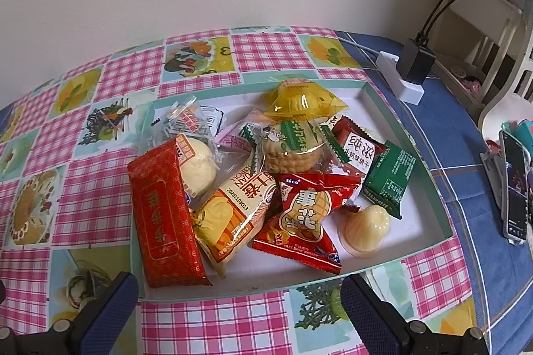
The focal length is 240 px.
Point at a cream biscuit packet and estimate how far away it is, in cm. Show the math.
Location: (233, 221)
Opposite edges: (203, 249), (266, 171)
Size in the image = √((266 - 203)² + (249 - 171)²) = 100 px
True size ≈ 7.9 cm
Distance from the camera = focal length · true size / size in the image = 240 · 7.9 / 100 = 19.0 cm
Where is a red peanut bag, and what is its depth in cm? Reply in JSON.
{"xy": [302, 221], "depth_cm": 16.5}
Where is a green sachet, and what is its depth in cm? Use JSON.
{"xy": [390, 173], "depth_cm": 20.2}
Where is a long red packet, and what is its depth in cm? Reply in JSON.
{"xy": [166, 217], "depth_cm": 17.9}
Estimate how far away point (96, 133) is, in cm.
29.8
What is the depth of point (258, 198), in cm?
18.5
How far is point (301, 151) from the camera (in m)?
0.173
